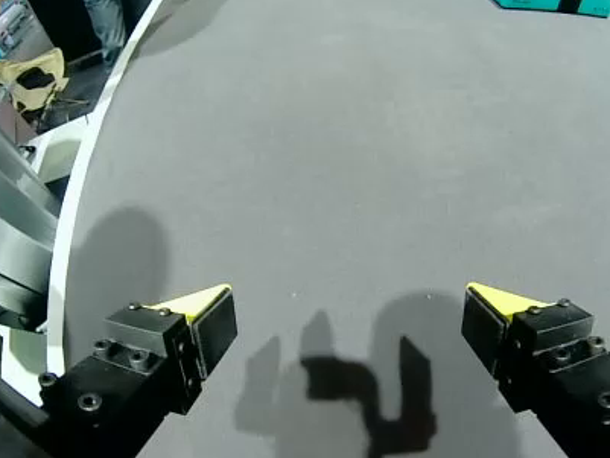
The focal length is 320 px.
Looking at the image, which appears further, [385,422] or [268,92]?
[268,92]

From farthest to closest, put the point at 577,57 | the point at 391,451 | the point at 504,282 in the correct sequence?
the point at 577,57 → the point at 504,282 → the point at 391,451

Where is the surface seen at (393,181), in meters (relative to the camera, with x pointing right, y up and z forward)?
(0.074, 0.039, 0.261)

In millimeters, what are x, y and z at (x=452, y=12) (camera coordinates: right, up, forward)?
(208, 306, 350)

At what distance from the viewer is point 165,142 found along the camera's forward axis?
0.327 metres

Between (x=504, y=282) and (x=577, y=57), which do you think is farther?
(x=577, y=57)

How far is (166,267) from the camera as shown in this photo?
267mm

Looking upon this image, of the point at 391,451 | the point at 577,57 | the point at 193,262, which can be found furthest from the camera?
the point at 577,57

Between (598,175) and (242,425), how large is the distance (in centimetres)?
39.1

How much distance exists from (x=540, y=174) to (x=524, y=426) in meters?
0.222

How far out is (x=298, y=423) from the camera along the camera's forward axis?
7.91 inches

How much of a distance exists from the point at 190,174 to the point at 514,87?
364 mm

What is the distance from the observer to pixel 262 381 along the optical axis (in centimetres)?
21.7

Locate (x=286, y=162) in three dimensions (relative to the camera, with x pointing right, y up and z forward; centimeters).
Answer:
(-1.7, 6.0, 28.8)

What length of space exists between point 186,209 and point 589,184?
1.280 ft

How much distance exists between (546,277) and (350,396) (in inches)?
6.93

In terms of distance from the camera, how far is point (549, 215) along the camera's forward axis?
22.1 centimetres

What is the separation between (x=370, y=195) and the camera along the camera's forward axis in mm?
261

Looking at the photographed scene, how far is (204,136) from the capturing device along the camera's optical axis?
0.319 m

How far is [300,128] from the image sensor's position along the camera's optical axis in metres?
0.301

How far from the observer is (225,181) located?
0.953ft

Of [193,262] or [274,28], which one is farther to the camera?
[274,28]

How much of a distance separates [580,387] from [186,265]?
0.270m
